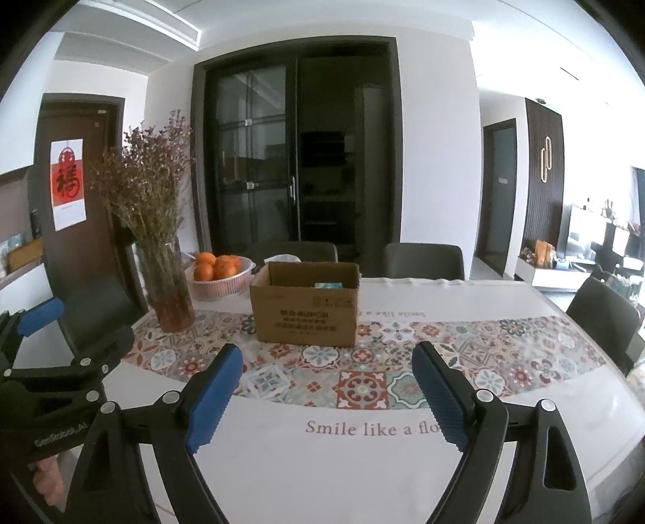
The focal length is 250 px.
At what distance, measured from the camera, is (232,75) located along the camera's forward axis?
4.563ft

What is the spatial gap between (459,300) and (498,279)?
8.851 feet

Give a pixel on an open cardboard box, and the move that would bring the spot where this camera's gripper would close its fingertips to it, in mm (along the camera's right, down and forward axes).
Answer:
[306,310], offset (-43, 35, 393)

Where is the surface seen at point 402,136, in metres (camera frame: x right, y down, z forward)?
(0.501, -0.928, 1.400)

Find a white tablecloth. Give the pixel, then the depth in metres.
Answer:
(282, 464), 0.290 metres

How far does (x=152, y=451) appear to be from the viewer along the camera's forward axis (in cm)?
26.3

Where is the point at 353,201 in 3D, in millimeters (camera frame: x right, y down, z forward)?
(211, -580, 1840)

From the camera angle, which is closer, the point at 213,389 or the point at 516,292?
the point at 213,389

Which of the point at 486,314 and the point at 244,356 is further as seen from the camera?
the point at 486,314

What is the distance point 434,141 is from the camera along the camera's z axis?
4.532ft

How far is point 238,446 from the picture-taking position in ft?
1.02

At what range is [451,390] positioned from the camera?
0.08 meters

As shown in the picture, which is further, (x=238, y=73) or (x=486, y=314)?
(x=238, y=73)

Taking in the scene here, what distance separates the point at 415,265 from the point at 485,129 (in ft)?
11.24

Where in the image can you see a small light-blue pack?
(328, 285)

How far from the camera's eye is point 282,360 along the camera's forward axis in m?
0.52

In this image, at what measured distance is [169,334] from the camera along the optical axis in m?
0.58

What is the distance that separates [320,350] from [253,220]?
5.104 feet

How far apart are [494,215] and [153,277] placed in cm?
374.6

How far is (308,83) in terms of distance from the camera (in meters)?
1.46
